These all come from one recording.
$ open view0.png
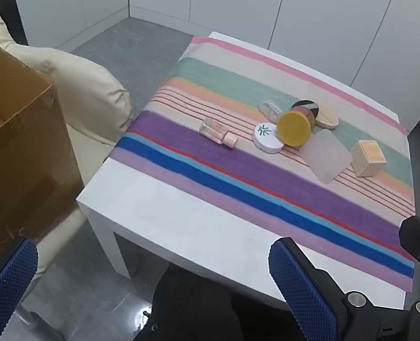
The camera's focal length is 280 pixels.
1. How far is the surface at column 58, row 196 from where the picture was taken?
The image puts the surface at column 58, row 196 at a depth of 33.4 centimetres.
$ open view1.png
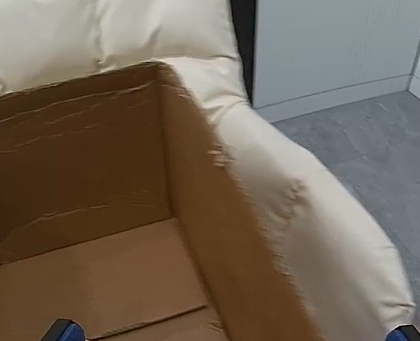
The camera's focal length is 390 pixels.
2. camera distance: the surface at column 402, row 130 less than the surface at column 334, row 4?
no
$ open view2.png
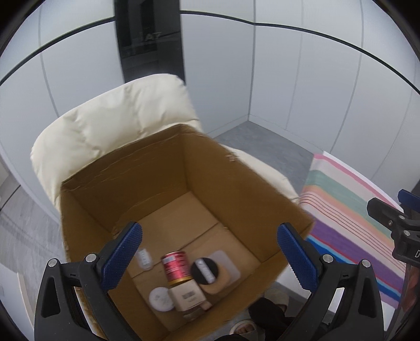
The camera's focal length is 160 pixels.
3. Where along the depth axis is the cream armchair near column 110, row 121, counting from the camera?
Relative to the camera, the cream armchair near column 110, row 121 sits at a depth of 35.9 centimetres.
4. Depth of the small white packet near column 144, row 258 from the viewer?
The depth of the small white packet near column 144, row 258 is 31.3 centimetres.
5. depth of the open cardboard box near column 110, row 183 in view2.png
The distance between the lens and the open cardboard box near column 110, row 183 in view2.png is 28.4 centimetres.
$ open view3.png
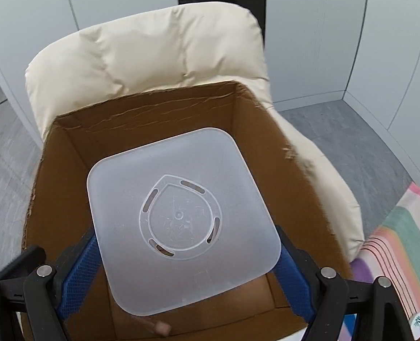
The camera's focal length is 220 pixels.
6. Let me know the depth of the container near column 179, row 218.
The estimated depth of the container near column 179, row 218 from the camera is 9.7 centimetres.
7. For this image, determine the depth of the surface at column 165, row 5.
The distance from the camera to the surface at column 165, row 5 comes out to 62.7 centimetres.
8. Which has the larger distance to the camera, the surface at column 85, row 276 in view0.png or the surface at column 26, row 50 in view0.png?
Depth comparison of the surface at column 85, row 276 in view0.png and the surface at column 26, row 50 in view0.png: the farther is the surface at column 85, row 276 in view0.png.
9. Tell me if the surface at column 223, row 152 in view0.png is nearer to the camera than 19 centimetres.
no
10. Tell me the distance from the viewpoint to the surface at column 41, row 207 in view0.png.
The surface at column 41, row 207 in view0.png is at a depth of 30.7 centimetres.
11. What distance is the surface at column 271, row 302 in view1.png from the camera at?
Measured from the camera, the surface at column 271, row 302 in view1.png is 21.7 centimetres away.
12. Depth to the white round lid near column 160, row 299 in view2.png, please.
The white round lid near column 160, row 299 in view2.png is at a depth of 24.7 centimetres.
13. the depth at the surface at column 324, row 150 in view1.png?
The distance from the camera to the surface at column 324, row 150 in view1.png comes out to 121.7 centimetres.
